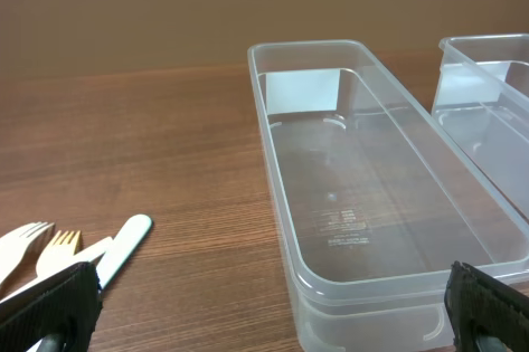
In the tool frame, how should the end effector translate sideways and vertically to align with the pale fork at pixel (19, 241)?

Left: 20.6 cm, down: 12.2 cm.

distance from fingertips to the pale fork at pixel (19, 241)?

28.7 cm.

